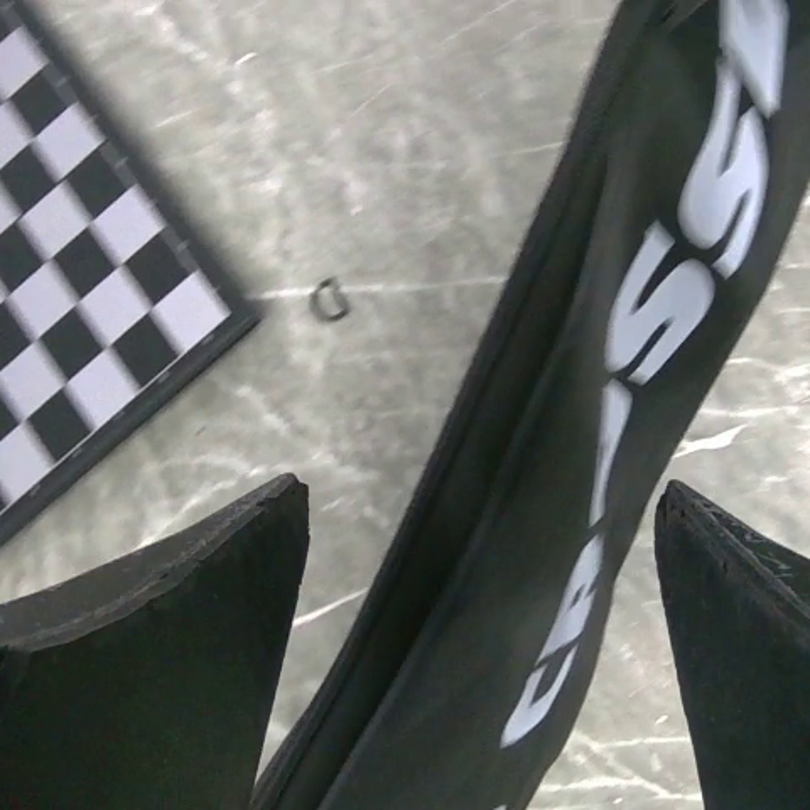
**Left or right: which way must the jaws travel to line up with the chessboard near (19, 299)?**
left

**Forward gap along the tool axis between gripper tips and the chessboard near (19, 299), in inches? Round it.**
10

